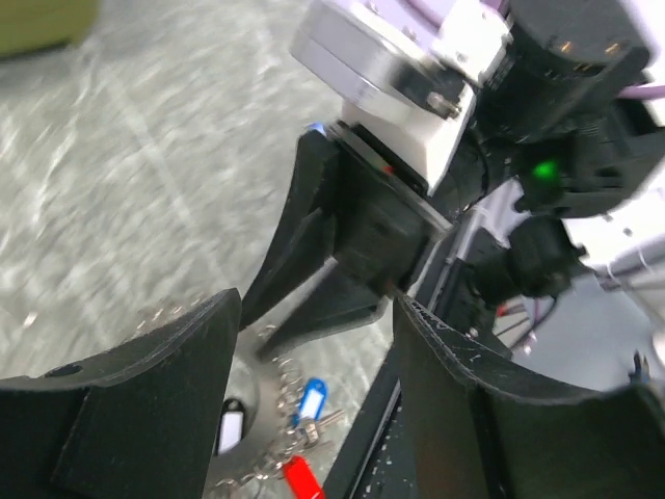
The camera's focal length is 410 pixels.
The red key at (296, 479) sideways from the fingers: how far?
left 22 millimeters
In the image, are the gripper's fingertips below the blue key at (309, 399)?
no
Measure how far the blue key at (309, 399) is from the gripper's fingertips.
238 millimeters
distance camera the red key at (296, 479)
324 millimeters
